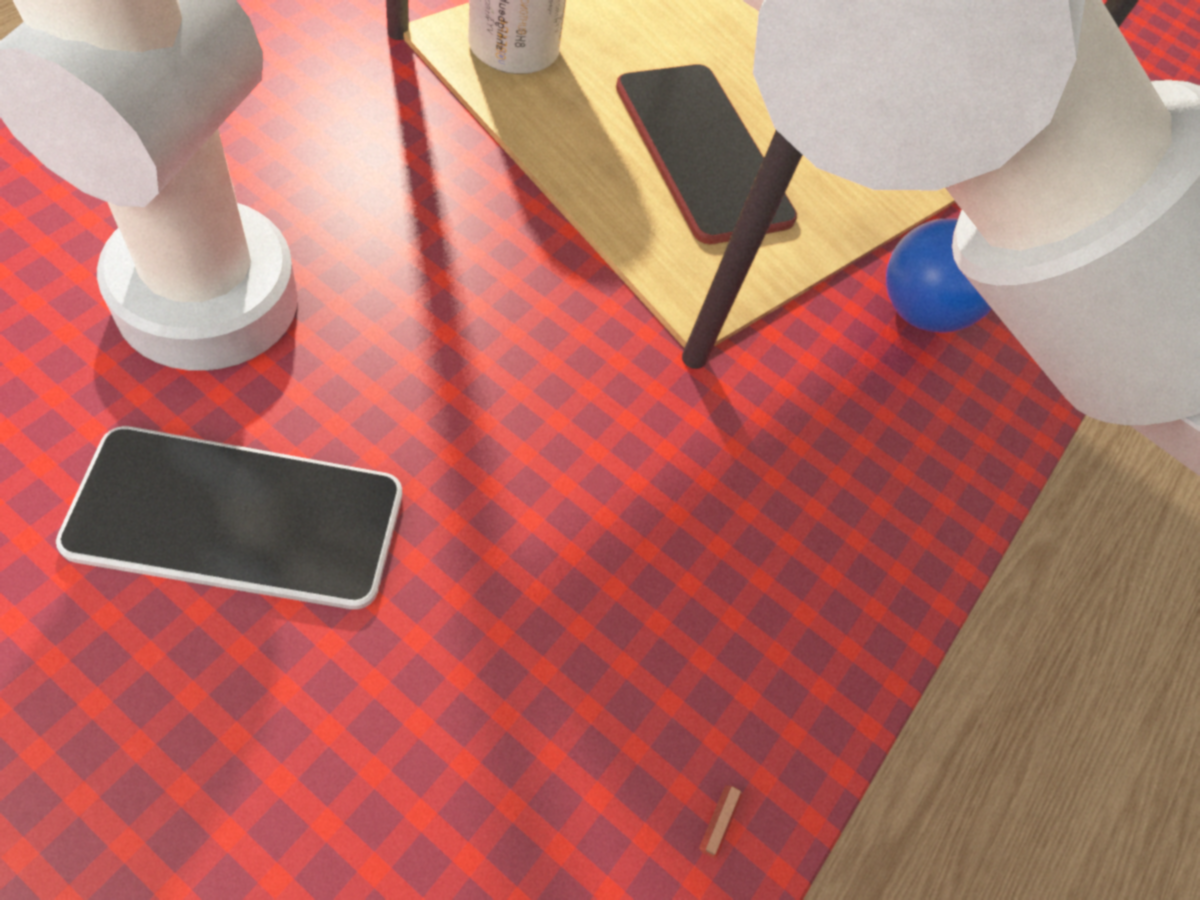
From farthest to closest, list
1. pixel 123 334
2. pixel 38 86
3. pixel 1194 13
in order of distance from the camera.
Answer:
1. pixel 1194 13
2. pixel 123 334
3. pixel 38 86

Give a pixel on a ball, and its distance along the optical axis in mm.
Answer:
[932, 281], 516 mm

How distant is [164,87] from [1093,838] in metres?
1.566

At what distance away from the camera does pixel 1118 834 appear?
4.574ft

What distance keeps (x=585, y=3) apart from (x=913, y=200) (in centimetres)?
27.3

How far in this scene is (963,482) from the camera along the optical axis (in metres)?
0.514

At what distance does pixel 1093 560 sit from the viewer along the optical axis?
162.9 centimetres

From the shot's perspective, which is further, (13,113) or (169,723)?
(169,723)

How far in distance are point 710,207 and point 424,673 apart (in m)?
0.330

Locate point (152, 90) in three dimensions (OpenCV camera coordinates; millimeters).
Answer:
(-165, -132, 335)

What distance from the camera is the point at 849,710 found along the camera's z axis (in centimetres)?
43.8

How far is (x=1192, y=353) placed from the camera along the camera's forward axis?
24.8 centimetres

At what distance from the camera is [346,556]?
16.77 inches

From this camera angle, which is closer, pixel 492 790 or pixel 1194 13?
pixel 492 790

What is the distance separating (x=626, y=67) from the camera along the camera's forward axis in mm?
631

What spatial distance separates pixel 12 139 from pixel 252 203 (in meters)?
0.140

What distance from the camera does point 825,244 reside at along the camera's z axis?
0.579 metres

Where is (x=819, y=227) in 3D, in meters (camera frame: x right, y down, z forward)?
(0.141, -0.143, 0.586)
